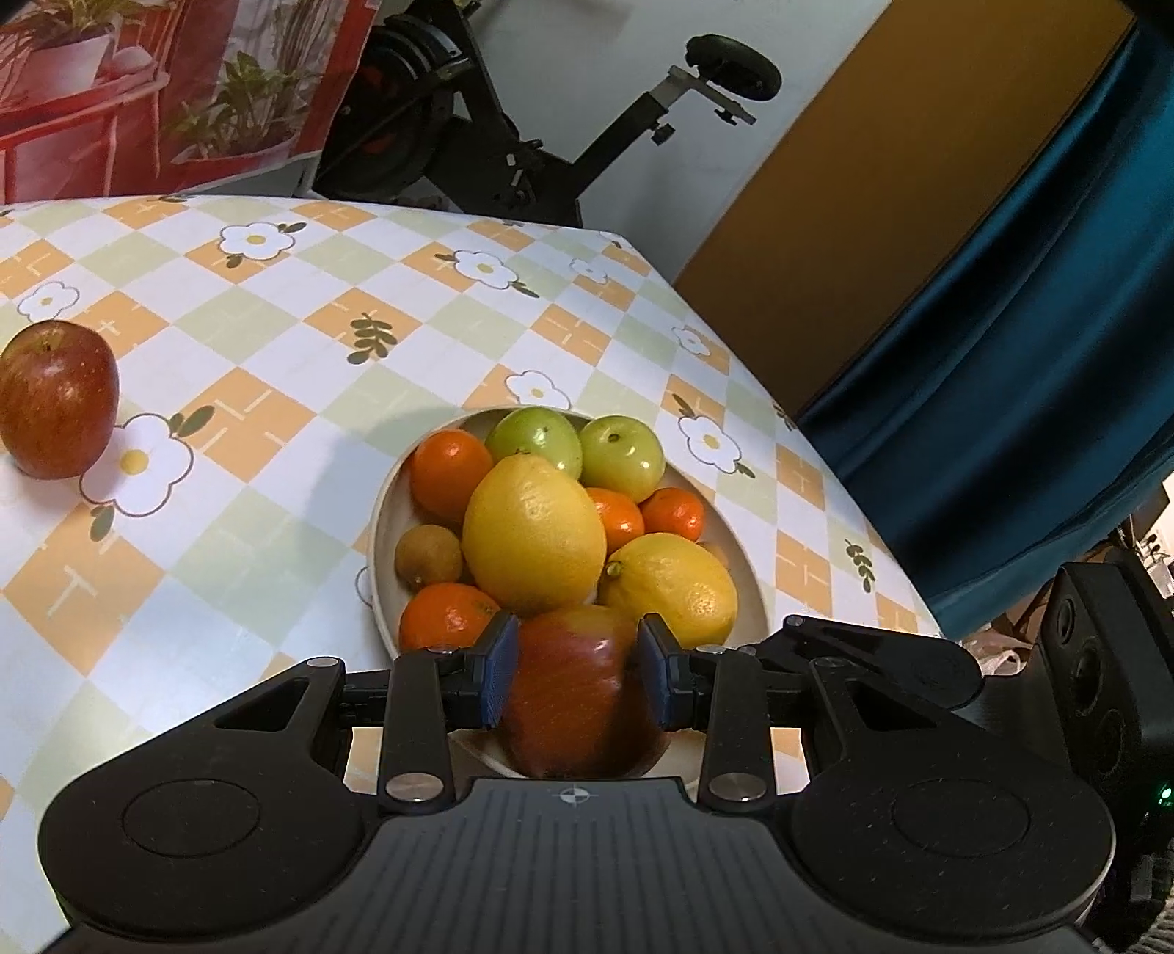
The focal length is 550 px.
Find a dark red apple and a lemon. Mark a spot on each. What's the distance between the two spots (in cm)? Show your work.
Dark red apple: at (577, 717), depth ≈ 14.6 cm
Lemon: at (532, 541), depth ≈ 19.2 cm
Gap across the image ≈ 4.9 cm
Depth gap = 19.2 - 14.6 = 4.6 cm
Total distance = √(gap across the image² + depth gap²) = √(4.9² + 4.6²) = 6.7 cm
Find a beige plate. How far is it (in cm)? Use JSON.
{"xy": [397, 514], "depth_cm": 21.4}
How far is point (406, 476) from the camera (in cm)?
22.0
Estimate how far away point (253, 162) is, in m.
0.83
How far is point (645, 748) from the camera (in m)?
0.15
